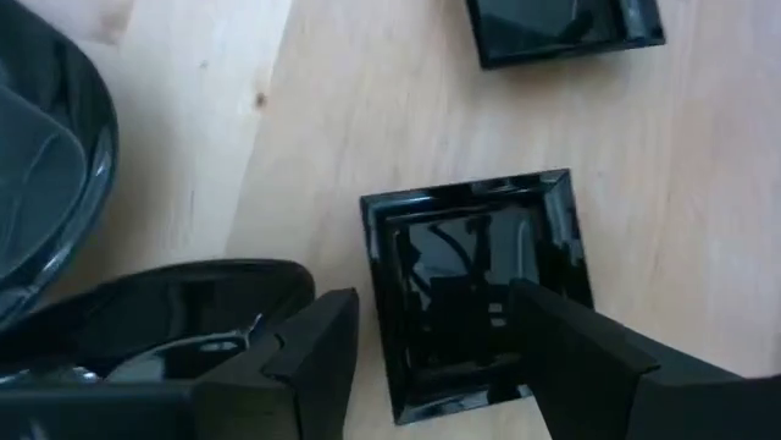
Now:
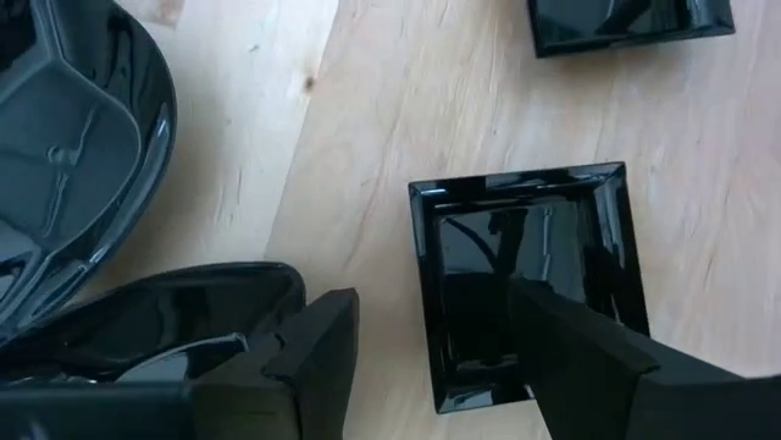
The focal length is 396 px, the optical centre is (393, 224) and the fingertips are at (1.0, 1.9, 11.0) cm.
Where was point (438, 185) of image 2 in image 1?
[389, 197]
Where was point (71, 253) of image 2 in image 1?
[15, 280]
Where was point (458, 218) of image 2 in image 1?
[410, 227]
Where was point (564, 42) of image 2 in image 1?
[511, 53]
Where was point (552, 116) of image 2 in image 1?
[501, 125]
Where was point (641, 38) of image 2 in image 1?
[581, 49]
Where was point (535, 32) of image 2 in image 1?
[479, 45]
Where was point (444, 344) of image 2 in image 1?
[402, 351]
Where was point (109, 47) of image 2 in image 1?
[51, 71]
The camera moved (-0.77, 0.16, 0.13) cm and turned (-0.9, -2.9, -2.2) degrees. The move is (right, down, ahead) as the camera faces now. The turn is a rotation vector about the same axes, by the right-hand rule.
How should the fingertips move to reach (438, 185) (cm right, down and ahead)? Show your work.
Match in image 1: (389, 197)
Lens distortion: small
With the camera's turn undone = (389, 197) rotated by (0.9, 2.9, 2.2) degrees = (410, 191)
Parallax in x = 410 − 438 = -28 px
Pixels from centre = 410 − 393 = 17 px
Depth = (focal length × move right − pixels from centre × move ahead) ÷ parallax = (396 × (-0.77) − 17 × 0.13) ÷ (-28) = (-304.92 − 2.21) ÷ (-28) = -307.13 ÷ (-28) = 11.0 cm
Right of the camera = (x − centre x) × depth ÷ focal length = (438 − 393) × 11.0 ÷ 396 = 1.2 cm
Down from the camera = (y − centre y) × depth ÷ focal length = (185 − 224) × 11.0 ÷ 396 = -1.1 cm
From the fingertips = (right, down, depth) − fingertips = (1.2, -1.1, 11.0) − (1.0, 1.9, 11.0) = (0.2, -3.0, 0.0) cm
Would the fingertips close on that exact spot? no
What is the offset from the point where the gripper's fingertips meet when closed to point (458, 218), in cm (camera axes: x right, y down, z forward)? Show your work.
Match in image 1: (410, 227)
Lens distortion: small
With the camera's turn undone = (410, 227) rotated by (0.9, 2.9, 2.2) degrees = (430, 222)
Parallax in x = 430 − 458 = -28 px
Pixels from centre = 430 − 393 = 37 px
Depth = (focal length × move right − pixels from centre × move ahead) ÷ parallax = (396 × (-0.77) − 37 × 0.13) ÷ (-28) = (-304.92 − 4.81) ÷ (-28) = -309.73 ÷ (-28) = 11.1 cm
Right of the camera = (x − centre x) × depth ÷ focal length = (458 − 393) × 11.1 ÷ 396 = 1.8 cm
Down from the camera = (y − centre y) × depth ÷ focal length = (218 − 224) × 11.1 ÷ 396 = -0.2 cm
From the fingertips = (right, down, depth) − fingertips = (1.8, -0.2, 11.1) − (1.0, 1.9, 11.0) = (0.8, -2.1, 0.1) cm
Would the fingertips close on that exact spot? no
